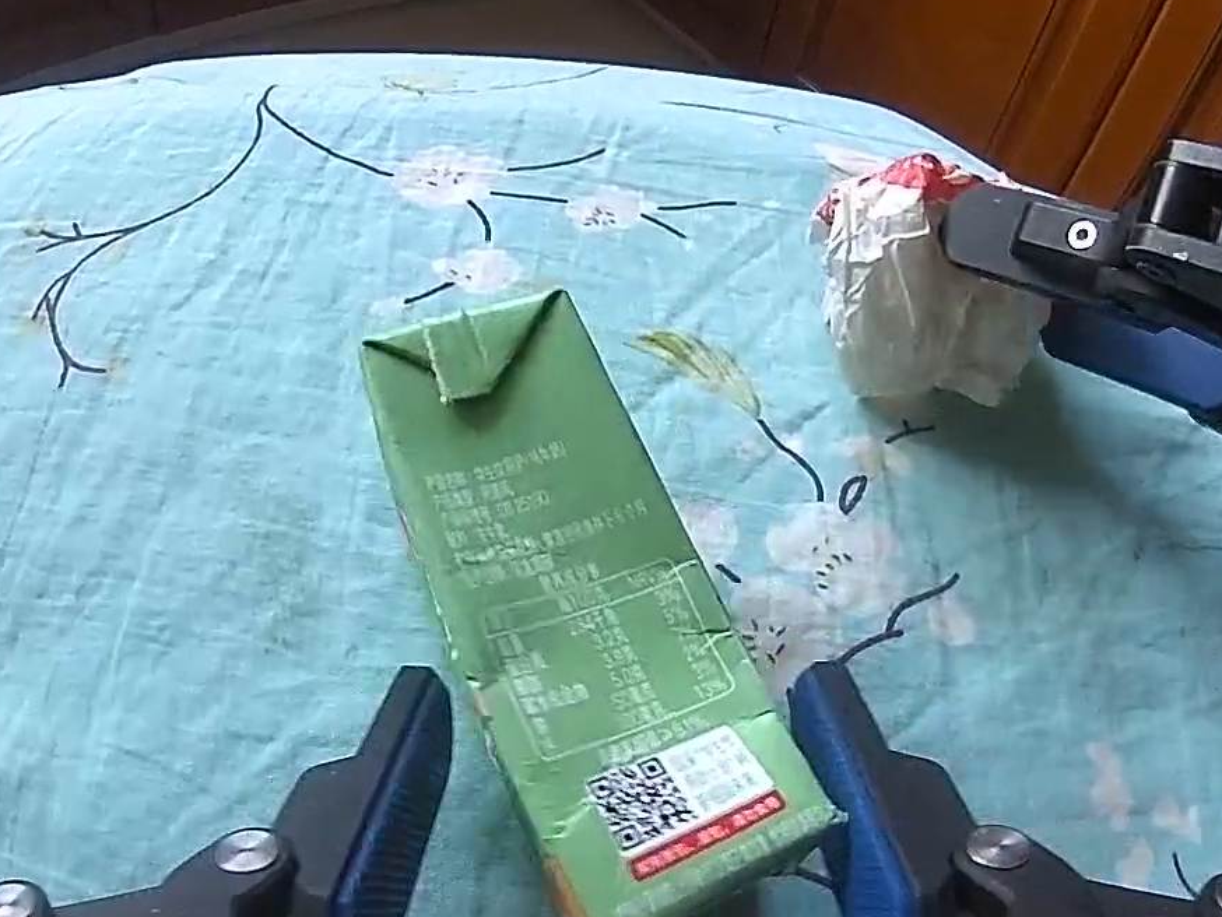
Operator: To slide the crumpled white-and-red paper wad toward the centre of the photo, which side of it should you push on, left or right?
Robot: right
Operator: If each half of the frame held a separate inventory, which half's inventory, left or right, would be missing the crumpled white-and-red paper wad?
Robot: left
